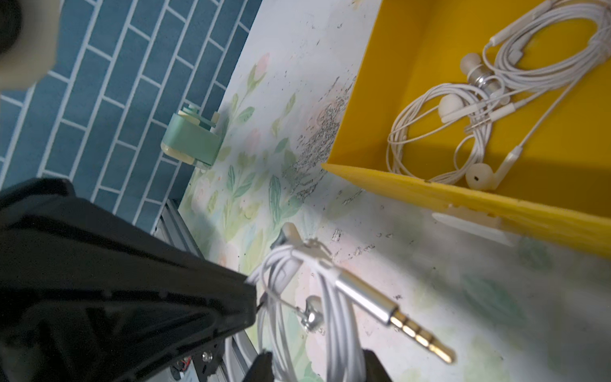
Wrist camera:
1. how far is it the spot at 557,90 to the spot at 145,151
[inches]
24.8 in.
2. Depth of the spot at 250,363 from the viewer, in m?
0.274 m.
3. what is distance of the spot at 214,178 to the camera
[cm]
46.9 cm.
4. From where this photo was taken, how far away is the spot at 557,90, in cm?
15.7 cm.
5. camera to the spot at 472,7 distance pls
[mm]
207 mm.
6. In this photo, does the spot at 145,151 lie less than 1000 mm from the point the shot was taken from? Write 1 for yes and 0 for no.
1
